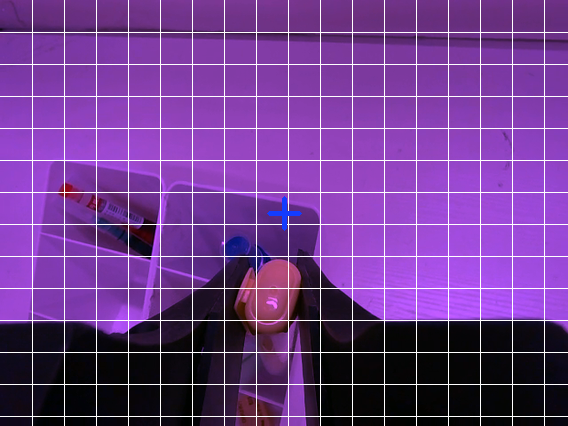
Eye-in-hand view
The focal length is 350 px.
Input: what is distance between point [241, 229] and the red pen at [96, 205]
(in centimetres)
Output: 10.6 centimeters
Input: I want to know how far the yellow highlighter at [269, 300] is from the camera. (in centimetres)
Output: 10.7 centimeters
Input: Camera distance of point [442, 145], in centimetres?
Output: 33.3 centimeters
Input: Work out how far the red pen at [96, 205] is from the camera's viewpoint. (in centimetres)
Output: 24.1 centimeters
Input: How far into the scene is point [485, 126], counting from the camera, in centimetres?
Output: 33.4 centimeters
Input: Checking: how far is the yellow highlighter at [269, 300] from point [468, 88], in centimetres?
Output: 35.1 centimeters
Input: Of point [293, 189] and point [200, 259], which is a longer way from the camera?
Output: Point [293, 189]
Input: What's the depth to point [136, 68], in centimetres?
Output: 47.5 centimeters
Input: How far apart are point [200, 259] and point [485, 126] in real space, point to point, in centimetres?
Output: 29.1 centimeters
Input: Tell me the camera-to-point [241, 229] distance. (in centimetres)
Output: 22.3 centimeters
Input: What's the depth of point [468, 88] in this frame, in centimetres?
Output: 35.6 centimeters
